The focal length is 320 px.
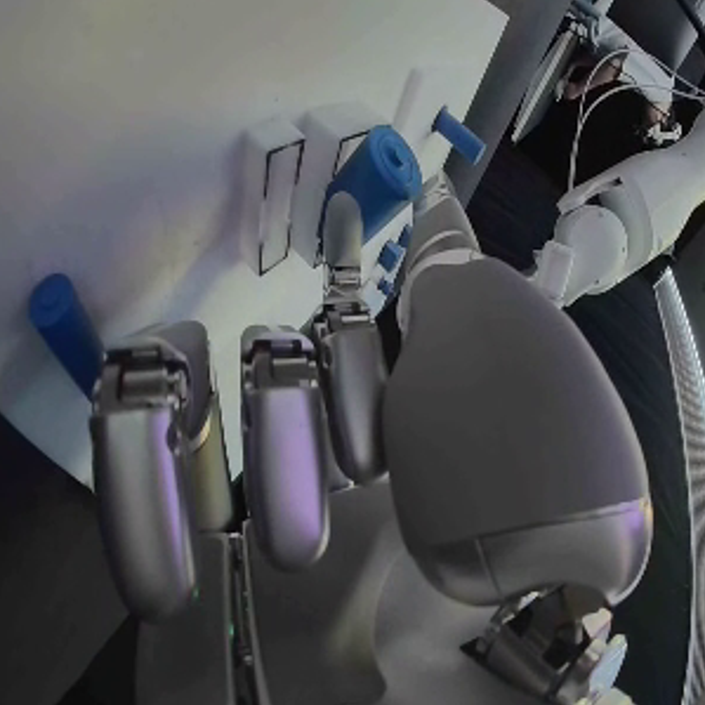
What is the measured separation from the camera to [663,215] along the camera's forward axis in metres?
0.23

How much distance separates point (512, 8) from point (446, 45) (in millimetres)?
147

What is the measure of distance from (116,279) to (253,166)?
0.187 ft

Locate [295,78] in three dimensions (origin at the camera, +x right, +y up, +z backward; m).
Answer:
(-0.024, 0.079, -0.099)

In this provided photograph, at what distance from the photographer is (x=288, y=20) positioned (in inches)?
3.15

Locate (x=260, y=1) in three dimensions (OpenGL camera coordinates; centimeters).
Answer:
(-3.1, 8.1, -6.9)

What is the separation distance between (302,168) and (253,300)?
0.238 feet

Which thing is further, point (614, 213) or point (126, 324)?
point (614, 213)

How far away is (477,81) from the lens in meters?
0.23

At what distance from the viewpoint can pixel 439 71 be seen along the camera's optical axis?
169 mm

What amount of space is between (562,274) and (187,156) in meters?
0.32

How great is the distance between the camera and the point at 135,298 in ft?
0.33

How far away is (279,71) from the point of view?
92 millimetres

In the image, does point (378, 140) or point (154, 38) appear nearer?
point (154, 38)

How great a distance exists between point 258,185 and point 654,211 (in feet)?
1.31

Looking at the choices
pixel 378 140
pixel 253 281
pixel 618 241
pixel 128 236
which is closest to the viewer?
pixel 128 236

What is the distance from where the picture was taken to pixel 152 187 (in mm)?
83

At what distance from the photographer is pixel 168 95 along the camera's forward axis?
69 mm

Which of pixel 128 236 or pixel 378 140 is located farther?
pixel 378 140

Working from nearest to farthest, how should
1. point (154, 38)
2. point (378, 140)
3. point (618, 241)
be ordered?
point (154, 38) < point (378, 140) < point (618, 241)

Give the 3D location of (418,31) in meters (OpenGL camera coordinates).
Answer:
(0.031, 0.135, -0.130)

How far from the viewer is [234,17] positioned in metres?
0.07

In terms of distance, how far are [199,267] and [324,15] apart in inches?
3.62
